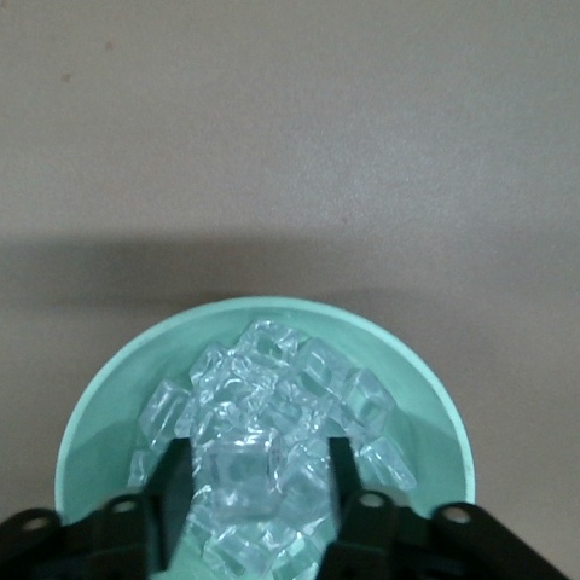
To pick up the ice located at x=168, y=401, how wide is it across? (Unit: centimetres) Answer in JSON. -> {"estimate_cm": 1.3}
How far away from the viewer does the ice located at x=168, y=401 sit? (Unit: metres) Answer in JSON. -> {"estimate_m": 0.174}
